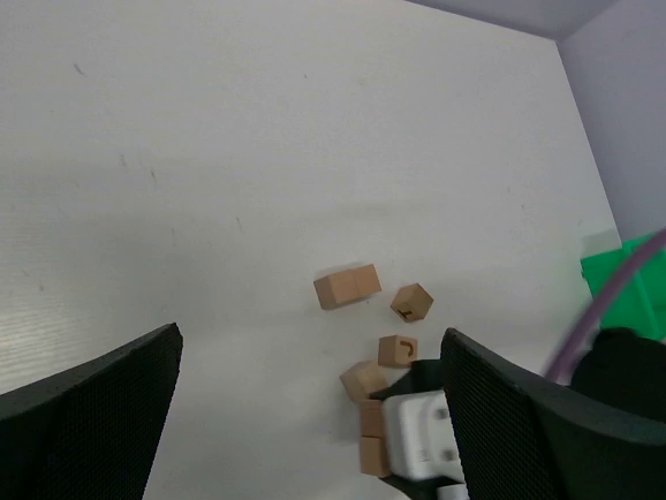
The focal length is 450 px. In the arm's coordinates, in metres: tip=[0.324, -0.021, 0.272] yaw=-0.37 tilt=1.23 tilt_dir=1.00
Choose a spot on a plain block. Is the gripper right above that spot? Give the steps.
Plain block: pixel (364, 379)
Going straight down, the gripper lands at: (162, 381)
Error right in the image ≈ 0.183 m
Error up in the image ≈ 0.010 m
Image right, in the arm's axes = (cos(yaw), sin(yaw)) = (cos(-0.37), sin(-0.37)) = (0.932, -0.362)
Image up, in the arm's axes = (-sin(yaw), cos(yaw)) = (0.362, 0.932)
Move = error right * image right + error up * image up = 0.183 * (0.932, -0.362) + 0.010 * (0.362, 0.932) = (0.174, -0.057) m
Goal = tip + move = (0.324, -0.021) + (0.174, -0.057) = (0.498, -0.078) m
Length of the move = sqrt(0.174^2 + (-0.057)^2) = 0.183 m
Lined up (within 0.02 m)? 0.183 >= 0.02, so no
